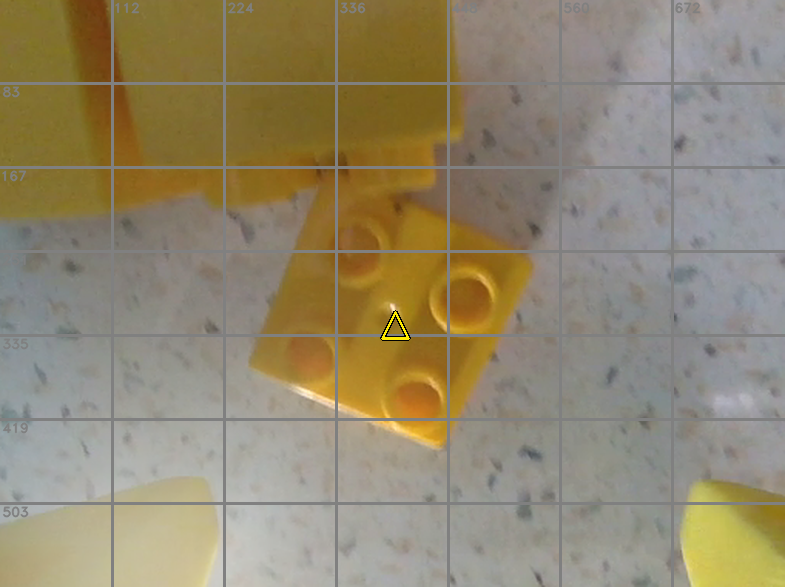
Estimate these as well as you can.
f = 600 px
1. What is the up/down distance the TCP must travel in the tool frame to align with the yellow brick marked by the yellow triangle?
0.030 m up.
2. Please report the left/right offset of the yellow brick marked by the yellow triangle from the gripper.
0.007 m to the left.
